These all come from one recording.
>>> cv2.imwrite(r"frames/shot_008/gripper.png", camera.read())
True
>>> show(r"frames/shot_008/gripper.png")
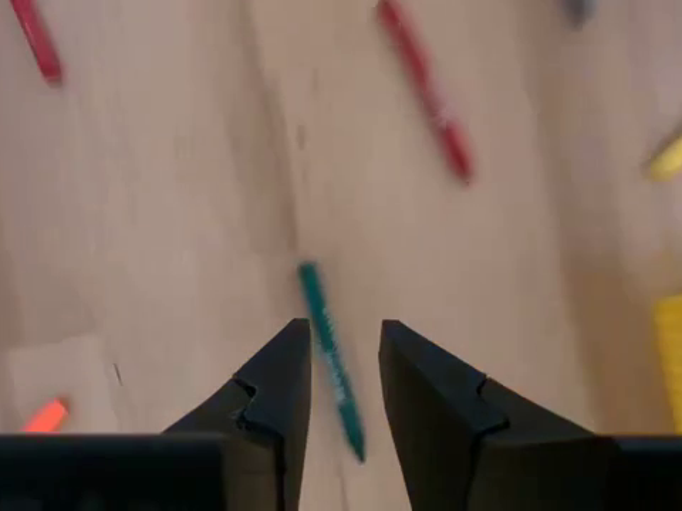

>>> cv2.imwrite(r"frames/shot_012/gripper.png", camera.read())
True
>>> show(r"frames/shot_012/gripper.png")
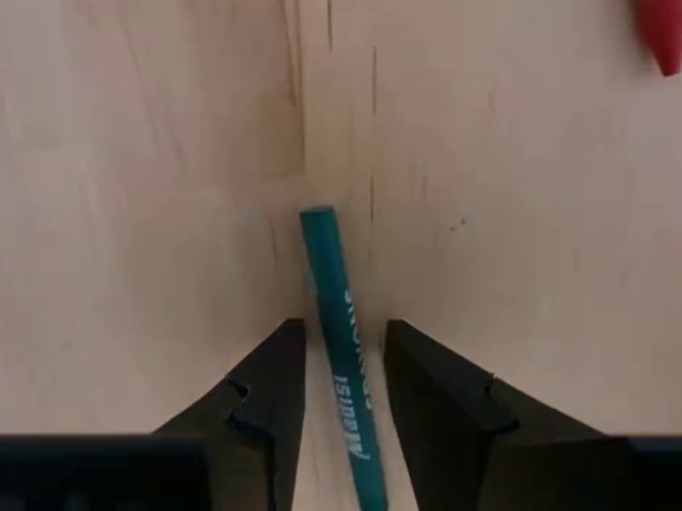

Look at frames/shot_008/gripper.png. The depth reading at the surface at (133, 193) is 18.9 cm.
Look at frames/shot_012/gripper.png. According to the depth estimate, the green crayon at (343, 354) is 10.4 cm from the camera.
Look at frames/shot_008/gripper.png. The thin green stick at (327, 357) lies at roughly 19.4 cm from the camera.
